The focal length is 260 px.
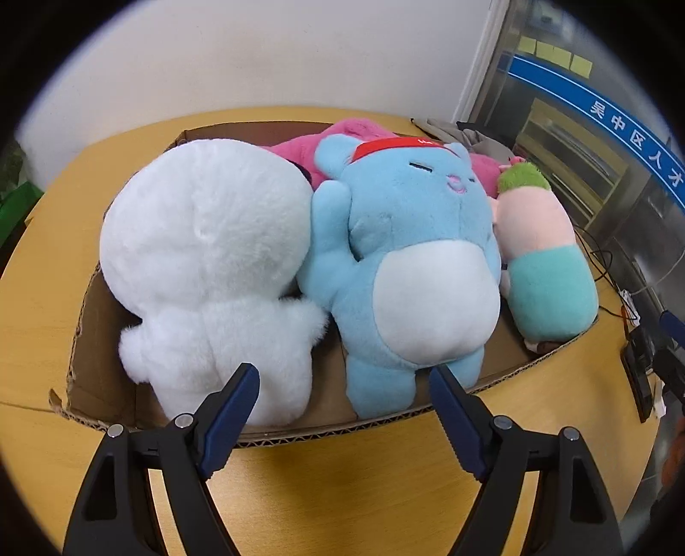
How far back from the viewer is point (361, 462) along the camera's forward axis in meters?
0.143

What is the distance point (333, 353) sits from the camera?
0.183 metres

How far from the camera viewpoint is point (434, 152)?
13.1 cm

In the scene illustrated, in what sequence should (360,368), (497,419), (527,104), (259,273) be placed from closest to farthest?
(497,419) → (259,273) → (360,368) → (527,104)

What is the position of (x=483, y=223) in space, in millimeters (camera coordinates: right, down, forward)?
(88, -45, 145)

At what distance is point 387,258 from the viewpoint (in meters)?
0.140

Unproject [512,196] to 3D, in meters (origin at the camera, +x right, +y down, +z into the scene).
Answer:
(0.169, -0.100, 0.212)

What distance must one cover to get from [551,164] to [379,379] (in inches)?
35.50

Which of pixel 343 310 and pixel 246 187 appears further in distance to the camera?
pixel 343 310

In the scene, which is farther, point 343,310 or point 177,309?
point 343,310

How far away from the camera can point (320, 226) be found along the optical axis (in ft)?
0.480

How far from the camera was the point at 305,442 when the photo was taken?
0.481ft

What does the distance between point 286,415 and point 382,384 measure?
0.194 feet

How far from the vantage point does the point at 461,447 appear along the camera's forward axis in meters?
0.074

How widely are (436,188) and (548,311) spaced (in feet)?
0.556

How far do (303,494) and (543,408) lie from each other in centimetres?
22.7

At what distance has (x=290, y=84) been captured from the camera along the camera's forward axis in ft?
1.764
